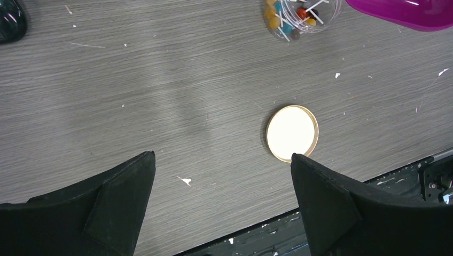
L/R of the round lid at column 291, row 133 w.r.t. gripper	right
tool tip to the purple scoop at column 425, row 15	24.8 cm
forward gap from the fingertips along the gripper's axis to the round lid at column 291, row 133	13.7 cm
